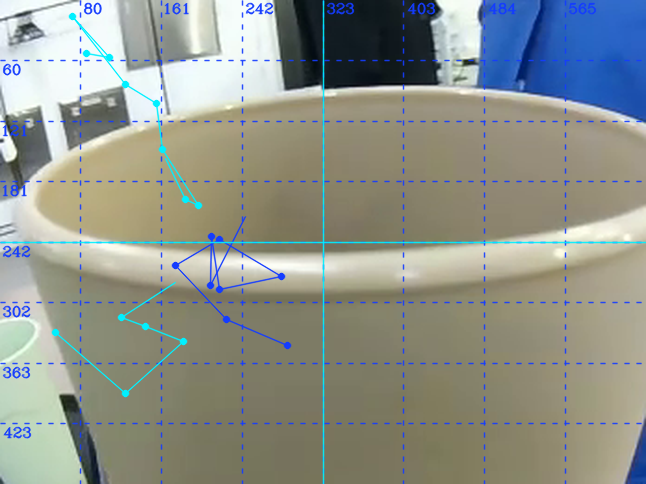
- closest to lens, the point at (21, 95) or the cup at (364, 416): The cup at (364, 416)
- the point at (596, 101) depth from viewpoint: 0.51 m
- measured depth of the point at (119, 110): 4.08 m
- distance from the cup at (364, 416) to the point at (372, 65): 2.22 m
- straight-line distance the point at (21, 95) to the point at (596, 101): 3.96 m
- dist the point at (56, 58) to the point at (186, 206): 4.20 m
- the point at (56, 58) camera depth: 3.82 m
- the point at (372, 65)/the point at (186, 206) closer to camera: The point at (186, 206)
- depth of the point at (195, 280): 0.05 m
